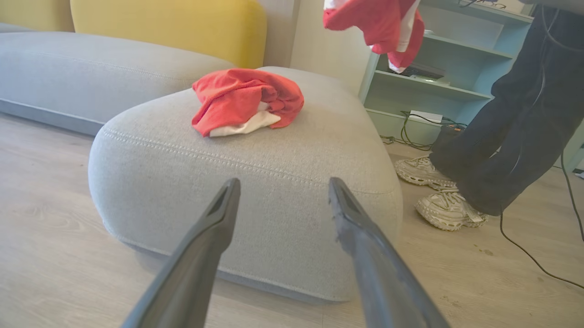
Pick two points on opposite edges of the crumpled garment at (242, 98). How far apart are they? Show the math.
Actual span ≈ 17.2 cm
Endpoints: (201, 104), (301, 92)
Span in the image = √((301 - 201)² + (104 - 92)²) = 101 px
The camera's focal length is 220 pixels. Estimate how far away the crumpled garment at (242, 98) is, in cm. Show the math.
Depth = focal length × actual span / span in the image = 220 × 17.2 / 101 = 37.5 cm
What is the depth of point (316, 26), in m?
1.614
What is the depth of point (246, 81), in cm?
36.7
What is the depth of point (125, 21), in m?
1.207
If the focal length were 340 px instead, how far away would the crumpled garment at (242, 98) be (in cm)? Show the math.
Depth = focal length × actual span / span in the image = 340 × 17.2 / 101 = 57.9 cm
